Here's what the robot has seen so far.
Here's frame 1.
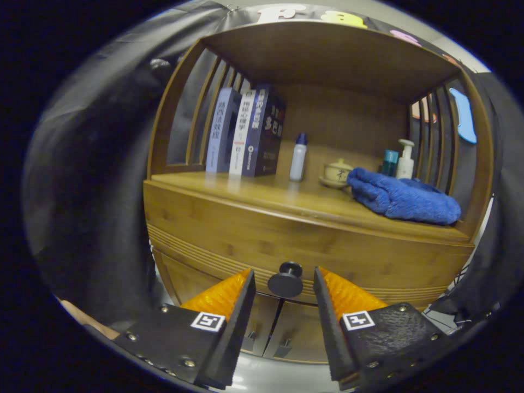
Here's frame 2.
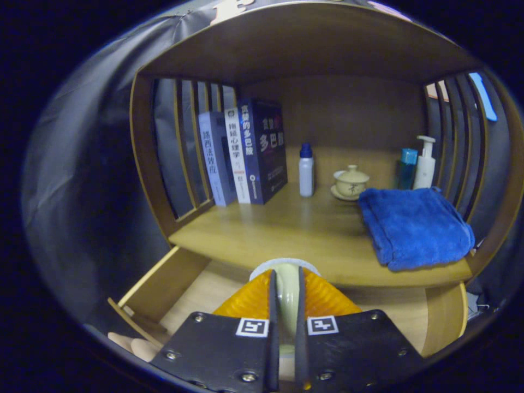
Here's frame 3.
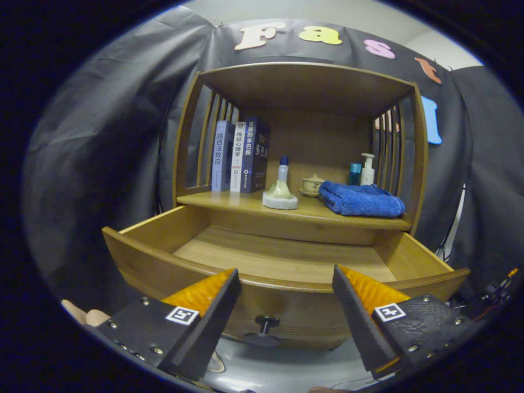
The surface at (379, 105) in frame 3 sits 42 centimetres from the camera.
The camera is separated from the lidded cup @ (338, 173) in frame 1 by 39 centimetres.
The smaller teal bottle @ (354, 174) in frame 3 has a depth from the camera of 53 centimetres.
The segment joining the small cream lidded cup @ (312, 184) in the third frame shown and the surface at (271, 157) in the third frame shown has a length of 23 centimetres.
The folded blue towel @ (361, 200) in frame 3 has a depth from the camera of 32 centimetres.
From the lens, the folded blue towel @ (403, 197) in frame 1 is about 17 centimetres away.
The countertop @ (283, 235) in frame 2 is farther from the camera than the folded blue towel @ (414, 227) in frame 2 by 12 centimetres.
